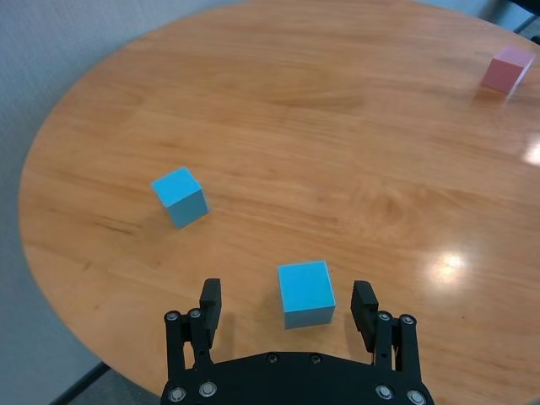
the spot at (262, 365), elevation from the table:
10.1 cm
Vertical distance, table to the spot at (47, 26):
5.0 cm
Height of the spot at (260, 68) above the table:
0.0 cm
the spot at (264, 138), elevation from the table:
0.0 cm
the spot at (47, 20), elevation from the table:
5.6 cm
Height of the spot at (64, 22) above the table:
4.8 cm
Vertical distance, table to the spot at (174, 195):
3.1 cm
